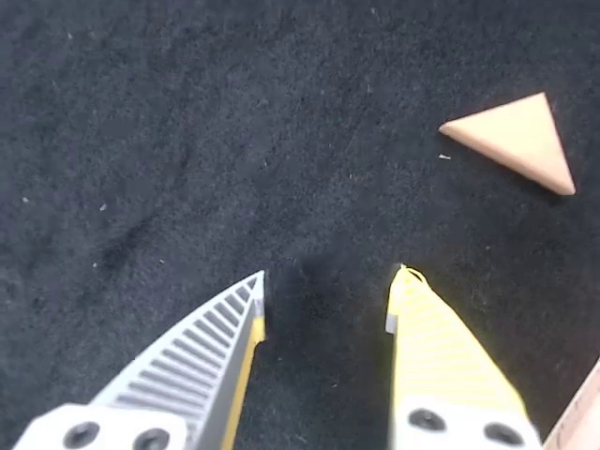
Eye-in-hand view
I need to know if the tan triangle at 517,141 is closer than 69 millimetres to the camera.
no
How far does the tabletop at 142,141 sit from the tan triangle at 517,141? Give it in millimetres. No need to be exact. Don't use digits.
one hundred twenty-two millimetres
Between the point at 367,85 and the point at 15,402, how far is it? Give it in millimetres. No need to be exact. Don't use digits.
one hundred fifty-six millimetres
